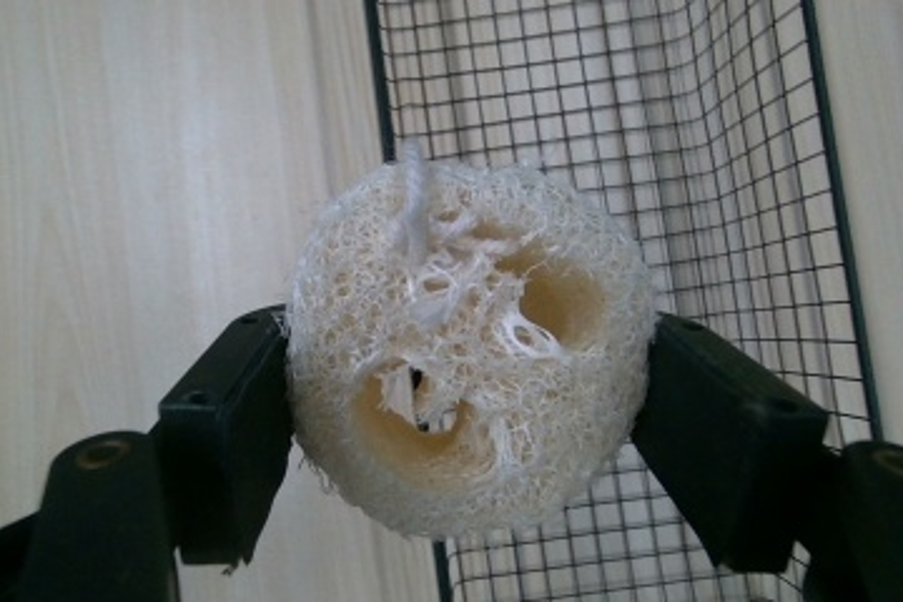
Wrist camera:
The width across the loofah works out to 5.0 centimetres.
